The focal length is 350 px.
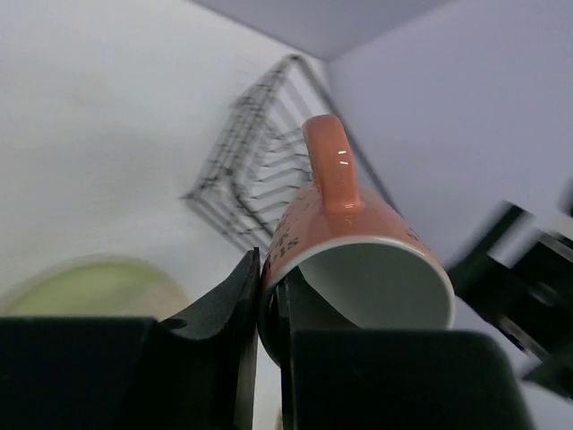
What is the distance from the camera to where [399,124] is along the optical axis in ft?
2.391

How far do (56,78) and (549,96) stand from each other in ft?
2.345

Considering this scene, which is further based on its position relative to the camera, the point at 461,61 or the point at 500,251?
the point at 461,61

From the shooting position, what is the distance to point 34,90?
1.017ft

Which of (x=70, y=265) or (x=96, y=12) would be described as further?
(x=96, y=12)

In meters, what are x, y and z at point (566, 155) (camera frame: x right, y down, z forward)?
(0.476, -0.105, 0.586)

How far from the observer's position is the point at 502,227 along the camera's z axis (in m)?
0.309

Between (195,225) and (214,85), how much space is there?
21.7 centimetres

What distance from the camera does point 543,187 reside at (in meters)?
0.610

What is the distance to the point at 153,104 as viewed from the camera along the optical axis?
0.413 meters

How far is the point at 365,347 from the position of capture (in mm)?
33

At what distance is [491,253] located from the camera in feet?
1.033

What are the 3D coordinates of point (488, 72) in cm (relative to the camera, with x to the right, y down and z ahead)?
(36.8, -26.3, 62.8)

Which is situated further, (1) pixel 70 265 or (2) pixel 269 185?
(2) pixel 269 185

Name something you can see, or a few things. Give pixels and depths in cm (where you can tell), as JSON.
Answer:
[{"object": "pink cup", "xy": [358, 246]}, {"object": "dish rack", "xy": [260, 161], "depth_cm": 55.9}]

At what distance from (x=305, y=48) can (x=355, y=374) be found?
78.4cm

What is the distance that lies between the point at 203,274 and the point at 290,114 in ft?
1.248

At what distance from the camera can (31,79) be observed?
12.22 inches
